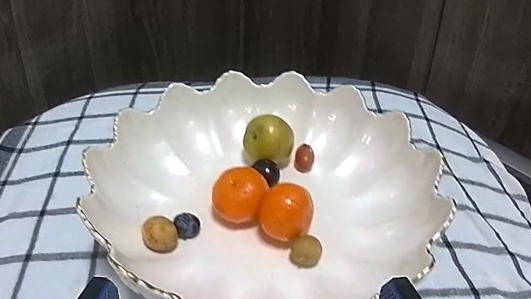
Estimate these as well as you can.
### In the photo, is the white scalloped bowl at (381,213) right or left of the green fruit at (270,137)?
right

### Suppose the fingers open to 0.1m. Is the green fruit at (270,137) too wide to slip between them?
No.

### To bring the white scalloped bowl at (381,213) over to the green fruit at (270,137), does the robot need to move it down or up in the image?
up

